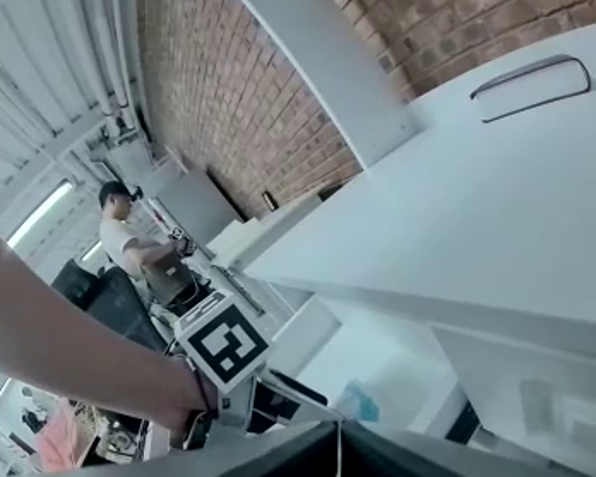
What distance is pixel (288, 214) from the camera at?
1153 mm, roughly.
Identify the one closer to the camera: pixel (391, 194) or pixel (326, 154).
pixel (391, 194)
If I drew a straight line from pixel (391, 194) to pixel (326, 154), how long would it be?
Around 943 mm.
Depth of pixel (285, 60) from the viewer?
Depth: 979 mm.
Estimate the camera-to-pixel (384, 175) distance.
409 mm or so.
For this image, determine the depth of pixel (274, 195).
That's 1875 mm.
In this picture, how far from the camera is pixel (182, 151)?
Somewhere near 2827 mm.
